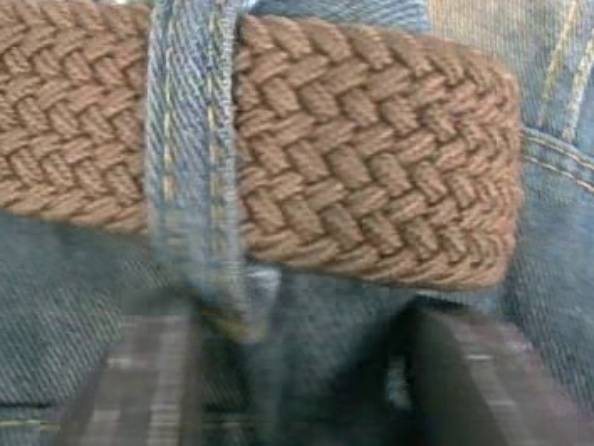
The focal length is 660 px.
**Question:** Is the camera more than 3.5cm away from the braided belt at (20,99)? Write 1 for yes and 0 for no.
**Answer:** 1

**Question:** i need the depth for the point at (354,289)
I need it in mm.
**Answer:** 84mm

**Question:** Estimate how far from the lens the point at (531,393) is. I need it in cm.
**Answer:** 6.8cm

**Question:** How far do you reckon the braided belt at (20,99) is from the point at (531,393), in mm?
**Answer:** 70mm

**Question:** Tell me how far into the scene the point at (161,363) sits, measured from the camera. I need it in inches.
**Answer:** 2.7in

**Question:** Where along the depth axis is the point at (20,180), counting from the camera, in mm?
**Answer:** 84mm

